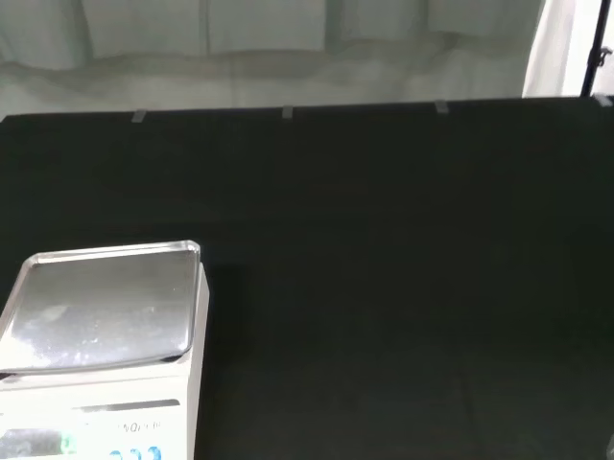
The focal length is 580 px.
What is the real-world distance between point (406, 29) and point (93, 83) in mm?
567

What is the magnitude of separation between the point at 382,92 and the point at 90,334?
0.72 metres

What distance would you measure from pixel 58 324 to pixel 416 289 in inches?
14.93

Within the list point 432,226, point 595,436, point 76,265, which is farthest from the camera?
point 432,226

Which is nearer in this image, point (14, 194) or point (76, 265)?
point (76, 265)

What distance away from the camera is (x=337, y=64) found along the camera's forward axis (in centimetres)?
105.2

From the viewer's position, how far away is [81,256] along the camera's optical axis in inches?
24.50

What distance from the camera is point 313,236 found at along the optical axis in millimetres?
757

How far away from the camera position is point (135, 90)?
1078 millimetres

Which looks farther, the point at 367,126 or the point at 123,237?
the point at 367,126

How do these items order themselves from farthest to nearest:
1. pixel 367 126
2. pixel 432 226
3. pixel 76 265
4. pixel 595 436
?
pixel 367 126, pixel 432 226, pixel 76 265, pixel 595 436

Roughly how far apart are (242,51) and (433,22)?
1.096 feet

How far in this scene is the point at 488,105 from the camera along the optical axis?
1008 millimetres

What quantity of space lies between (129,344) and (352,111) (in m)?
0.61

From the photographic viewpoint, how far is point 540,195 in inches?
31.71

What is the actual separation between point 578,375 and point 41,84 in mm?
987

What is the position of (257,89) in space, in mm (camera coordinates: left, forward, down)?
(96, 1077, -260)

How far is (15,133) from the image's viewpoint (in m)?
0.99

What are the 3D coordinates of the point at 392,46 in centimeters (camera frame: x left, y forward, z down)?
(-14.6, 103.5, -32.5)

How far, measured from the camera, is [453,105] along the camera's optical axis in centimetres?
101.3

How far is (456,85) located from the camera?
107.8 cm

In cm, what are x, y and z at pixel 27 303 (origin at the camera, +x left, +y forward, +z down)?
(27.6, 57.9, 7.1)
